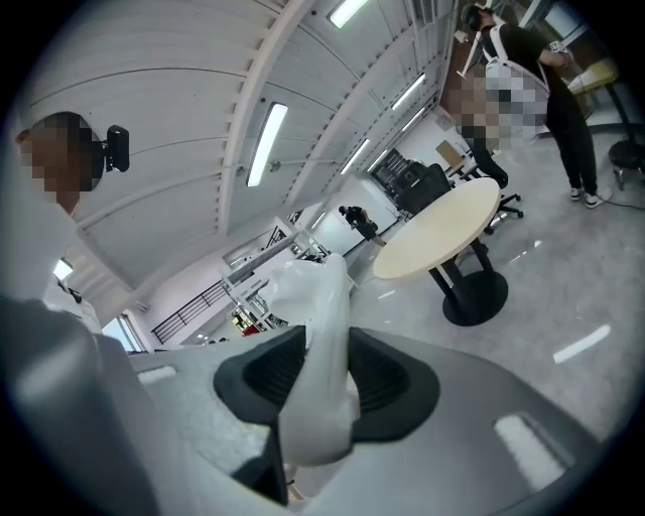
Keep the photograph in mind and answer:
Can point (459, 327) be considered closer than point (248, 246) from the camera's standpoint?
Yes

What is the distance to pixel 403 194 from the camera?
1206 mm

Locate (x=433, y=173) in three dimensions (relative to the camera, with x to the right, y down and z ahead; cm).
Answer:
(87.0, -65.8, 102.0)

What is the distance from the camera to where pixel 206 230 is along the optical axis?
7.396 feet

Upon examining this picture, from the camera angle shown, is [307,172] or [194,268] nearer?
[307,172]

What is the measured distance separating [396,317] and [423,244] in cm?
111.8

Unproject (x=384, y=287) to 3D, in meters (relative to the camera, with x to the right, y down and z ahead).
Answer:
(0.907, 0.528, 2.314)

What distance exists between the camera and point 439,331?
3.090ft

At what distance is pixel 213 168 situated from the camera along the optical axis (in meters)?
1.500

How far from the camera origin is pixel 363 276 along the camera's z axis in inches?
140.34

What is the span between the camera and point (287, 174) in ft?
9.523

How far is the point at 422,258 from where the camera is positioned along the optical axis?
2.031ft

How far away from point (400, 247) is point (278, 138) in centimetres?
227.9

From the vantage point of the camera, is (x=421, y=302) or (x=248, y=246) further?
(x=248, y=246)

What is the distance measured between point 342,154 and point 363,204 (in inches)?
73.57

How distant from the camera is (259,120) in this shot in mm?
1423

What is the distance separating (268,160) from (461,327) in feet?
10.098

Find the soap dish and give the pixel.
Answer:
(318, 332)
